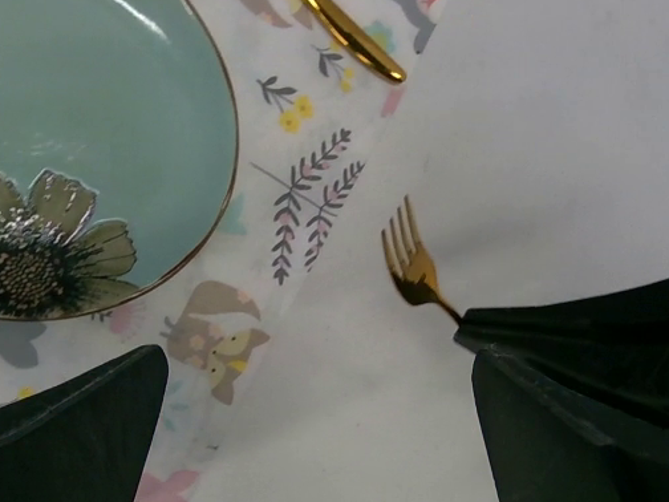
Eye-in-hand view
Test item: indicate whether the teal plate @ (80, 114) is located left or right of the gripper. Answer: left
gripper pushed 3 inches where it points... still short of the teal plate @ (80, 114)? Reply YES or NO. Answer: YES
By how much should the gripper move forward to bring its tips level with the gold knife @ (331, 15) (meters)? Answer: 0.268 meters
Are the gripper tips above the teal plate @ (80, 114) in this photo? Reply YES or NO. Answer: NO
